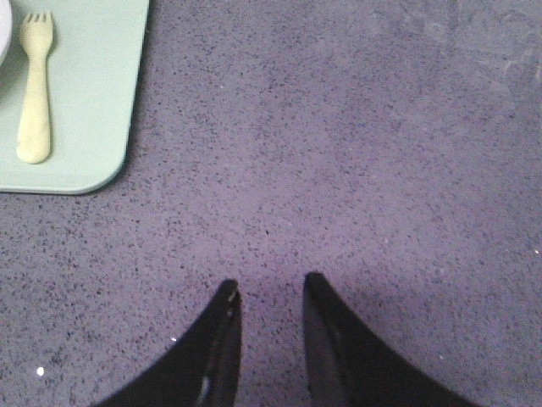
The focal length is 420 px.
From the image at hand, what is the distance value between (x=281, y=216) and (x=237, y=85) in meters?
0.132

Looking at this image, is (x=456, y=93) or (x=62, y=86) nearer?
(x=62, y=86)

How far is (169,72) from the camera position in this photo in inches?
14.50

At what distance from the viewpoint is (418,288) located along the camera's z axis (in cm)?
30.8

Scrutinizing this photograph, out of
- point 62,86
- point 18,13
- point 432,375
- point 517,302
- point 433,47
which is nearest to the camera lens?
point 432,375

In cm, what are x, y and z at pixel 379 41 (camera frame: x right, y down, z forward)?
(11.3, -15.5, 42.7)

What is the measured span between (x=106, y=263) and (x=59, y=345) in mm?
56

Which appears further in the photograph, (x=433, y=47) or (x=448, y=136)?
(x=433, y=47)

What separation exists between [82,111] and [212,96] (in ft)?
0.344

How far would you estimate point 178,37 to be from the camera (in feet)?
1.276

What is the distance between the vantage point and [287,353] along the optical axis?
10.77 inches

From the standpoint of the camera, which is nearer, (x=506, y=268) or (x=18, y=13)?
(x=506, y=268)

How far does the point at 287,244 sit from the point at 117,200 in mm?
129

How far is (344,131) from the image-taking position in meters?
0.367

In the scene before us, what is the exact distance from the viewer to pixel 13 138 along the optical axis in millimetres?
314

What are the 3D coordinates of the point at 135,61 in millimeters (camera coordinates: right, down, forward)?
(-115, -114, 362)

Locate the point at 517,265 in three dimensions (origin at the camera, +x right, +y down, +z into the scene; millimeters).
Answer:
(194, 56, 329)

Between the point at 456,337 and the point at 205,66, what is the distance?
298 millimetres

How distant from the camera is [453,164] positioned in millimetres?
366

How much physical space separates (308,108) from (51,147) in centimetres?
21.1

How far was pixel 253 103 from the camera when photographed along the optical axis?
36.6 cm

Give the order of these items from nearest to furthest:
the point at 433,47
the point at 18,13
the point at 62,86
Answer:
1. the point at 62,86
2. the point at 18,13
3. the point at 433,47

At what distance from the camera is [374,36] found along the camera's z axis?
42.9 centimetres
